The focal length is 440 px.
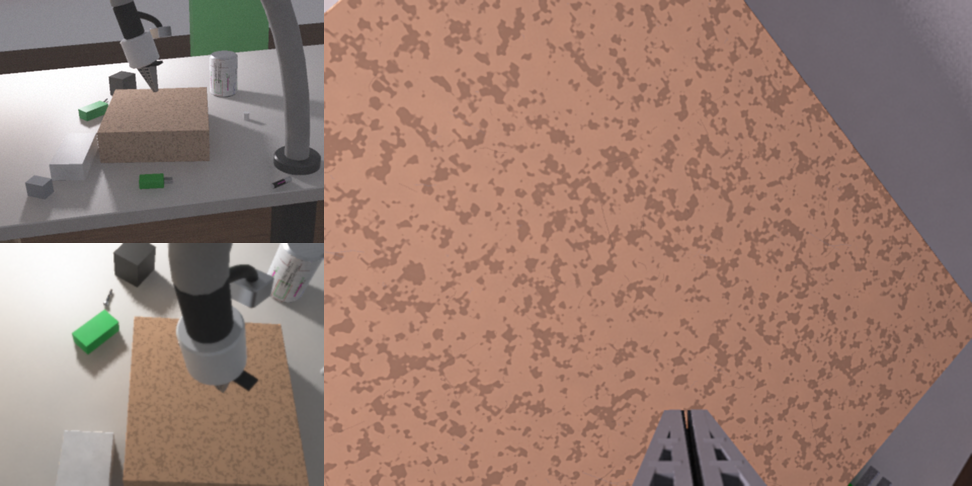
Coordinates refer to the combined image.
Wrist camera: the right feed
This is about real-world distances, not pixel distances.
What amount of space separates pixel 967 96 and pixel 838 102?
89 millimetres

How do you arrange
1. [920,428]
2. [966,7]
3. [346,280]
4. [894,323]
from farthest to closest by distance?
1. [920,428]
2. [966,7]
3. [894,323]
4. [346,280]

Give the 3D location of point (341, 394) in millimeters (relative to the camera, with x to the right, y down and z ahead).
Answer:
(-92, 45, 130)

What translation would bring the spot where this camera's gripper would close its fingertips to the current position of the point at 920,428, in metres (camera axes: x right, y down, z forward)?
(0.164, 0.074, 0.168)

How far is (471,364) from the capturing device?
0.138 metres

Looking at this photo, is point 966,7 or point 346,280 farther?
point 966,7

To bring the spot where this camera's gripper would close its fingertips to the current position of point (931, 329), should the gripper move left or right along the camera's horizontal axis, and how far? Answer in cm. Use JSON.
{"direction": "right", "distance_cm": 10.9}

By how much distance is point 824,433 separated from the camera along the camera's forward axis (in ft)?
0.569

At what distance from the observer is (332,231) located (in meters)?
0.125

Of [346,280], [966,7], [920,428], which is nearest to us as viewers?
[346,280]

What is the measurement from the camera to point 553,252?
5.54 inches

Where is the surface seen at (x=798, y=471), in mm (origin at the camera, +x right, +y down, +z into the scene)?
(59, 90, 172)

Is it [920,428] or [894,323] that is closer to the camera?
[894,323]

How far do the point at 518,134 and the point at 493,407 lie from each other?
0.088m

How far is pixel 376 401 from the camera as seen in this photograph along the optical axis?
0.434 feet

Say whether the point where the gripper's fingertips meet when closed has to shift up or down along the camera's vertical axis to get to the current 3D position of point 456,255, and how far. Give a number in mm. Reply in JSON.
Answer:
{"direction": "up", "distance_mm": 41}

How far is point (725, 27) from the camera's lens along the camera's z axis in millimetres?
147

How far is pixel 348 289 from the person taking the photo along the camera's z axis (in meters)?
0.128

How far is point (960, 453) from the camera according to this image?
0.287 meters

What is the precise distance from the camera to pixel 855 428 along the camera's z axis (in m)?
0.177

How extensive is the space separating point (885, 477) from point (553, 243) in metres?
0.267

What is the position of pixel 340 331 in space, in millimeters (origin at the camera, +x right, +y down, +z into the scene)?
(-91, 26, 128)

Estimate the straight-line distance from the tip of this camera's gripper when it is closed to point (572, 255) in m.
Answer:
0.063

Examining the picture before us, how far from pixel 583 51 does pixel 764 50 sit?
0.063 m

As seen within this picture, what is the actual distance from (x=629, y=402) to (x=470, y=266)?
0.071m

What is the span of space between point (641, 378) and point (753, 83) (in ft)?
0.361
